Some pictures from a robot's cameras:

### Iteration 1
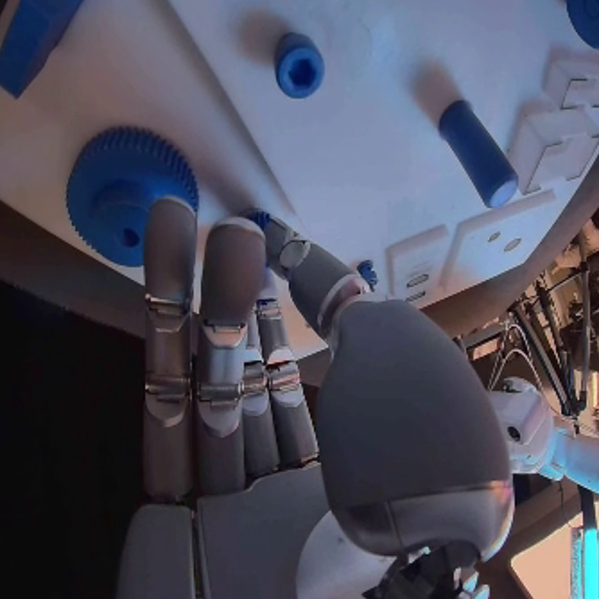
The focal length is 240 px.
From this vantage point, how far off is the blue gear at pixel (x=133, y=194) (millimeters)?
78 mm
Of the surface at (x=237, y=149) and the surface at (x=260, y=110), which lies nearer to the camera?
the surface at (x=260, y=110)
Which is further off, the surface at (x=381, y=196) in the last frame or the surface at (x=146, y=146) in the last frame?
the surface at (x=381, y=196) in the last frame

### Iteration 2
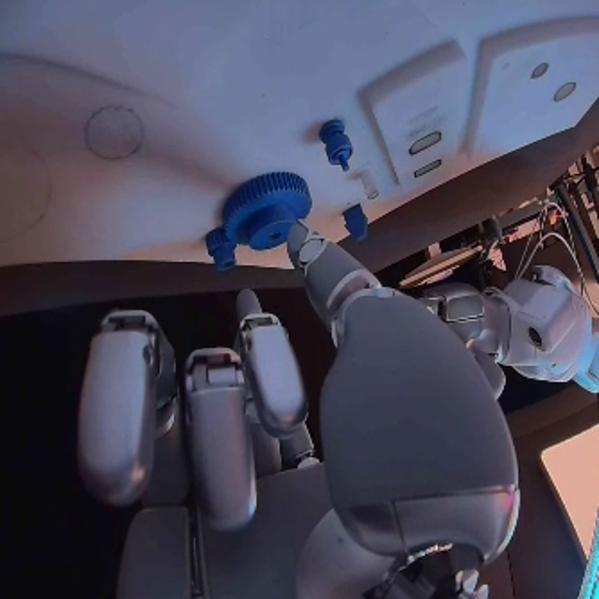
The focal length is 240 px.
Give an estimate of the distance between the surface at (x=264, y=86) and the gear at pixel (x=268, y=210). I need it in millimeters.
67 mm
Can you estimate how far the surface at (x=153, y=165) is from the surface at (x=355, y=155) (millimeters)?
116 mm

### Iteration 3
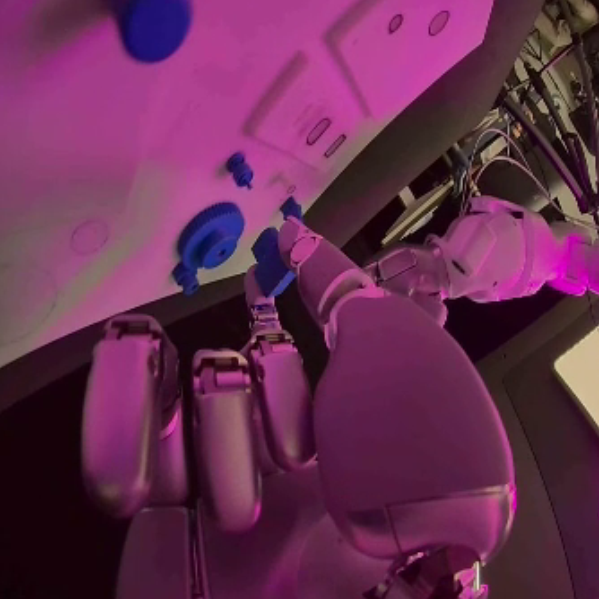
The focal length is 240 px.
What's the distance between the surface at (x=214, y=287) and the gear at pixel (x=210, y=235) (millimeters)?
160 mm

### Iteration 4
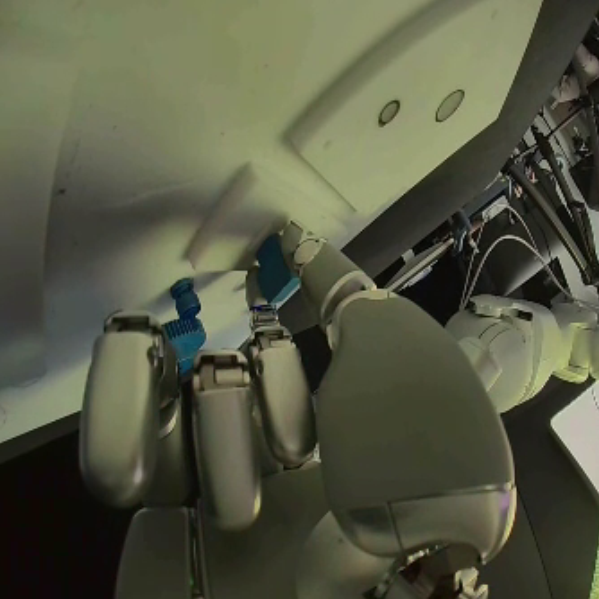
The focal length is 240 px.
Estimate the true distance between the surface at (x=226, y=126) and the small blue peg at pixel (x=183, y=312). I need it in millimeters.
82 mm
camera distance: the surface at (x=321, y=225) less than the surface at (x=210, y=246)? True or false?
false
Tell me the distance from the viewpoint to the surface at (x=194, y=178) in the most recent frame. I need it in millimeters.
81 mm
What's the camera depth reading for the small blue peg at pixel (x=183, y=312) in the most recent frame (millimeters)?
124 mm
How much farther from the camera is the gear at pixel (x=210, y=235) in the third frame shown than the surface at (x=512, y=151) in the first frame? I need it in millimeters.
78 mm
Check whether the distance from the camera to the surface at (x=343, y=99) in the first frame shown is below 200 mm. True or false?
true
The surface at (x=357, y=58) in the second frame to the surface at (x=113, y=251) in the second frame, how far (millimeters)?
159 mm
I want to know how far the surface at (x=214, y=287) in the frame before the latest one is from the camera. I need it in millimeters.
335 mm
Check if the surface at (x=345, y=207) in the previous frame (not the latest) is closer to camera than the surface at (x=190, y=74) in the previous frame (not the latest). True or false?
false
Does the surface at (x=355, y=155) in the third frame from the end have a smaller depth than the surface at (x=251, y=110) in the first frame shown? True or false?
false
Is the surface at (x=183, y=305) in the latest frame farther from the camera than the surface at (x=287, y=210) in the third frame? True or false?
false
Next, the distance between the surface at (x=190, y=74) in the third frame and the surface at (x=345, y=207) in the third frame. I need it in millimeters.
347 mm
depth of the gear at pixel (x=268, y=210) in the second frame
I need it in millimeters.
145 mm
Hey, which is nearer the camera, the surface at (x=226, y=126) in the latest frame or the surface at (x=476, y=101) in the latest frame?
the surface at (x=226, y=126) in the latest frame
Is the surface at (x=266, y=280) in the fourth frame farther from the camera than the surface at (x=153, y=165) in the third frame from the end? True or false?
true
